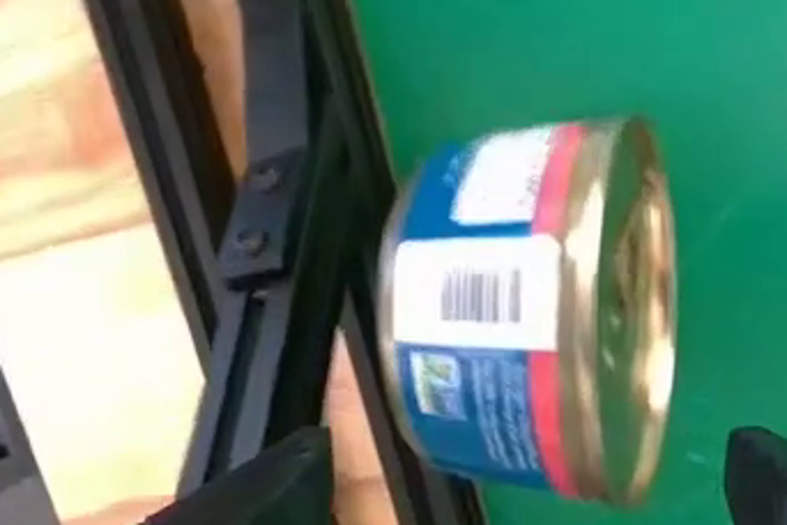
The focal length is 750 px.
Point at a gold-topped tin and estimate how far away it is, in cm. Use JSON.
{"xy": [541, 309], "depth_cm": 13.5}
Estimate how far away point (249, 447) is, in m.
0.147
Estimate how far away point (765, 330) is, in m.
0.198
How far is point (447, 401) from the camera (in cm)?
14.8
